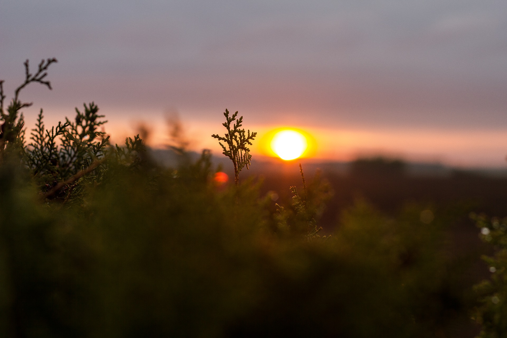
What's the camera's distance to the thin bare twig? In mm, please. Roughly is fine. Digits only.
Answer: 476
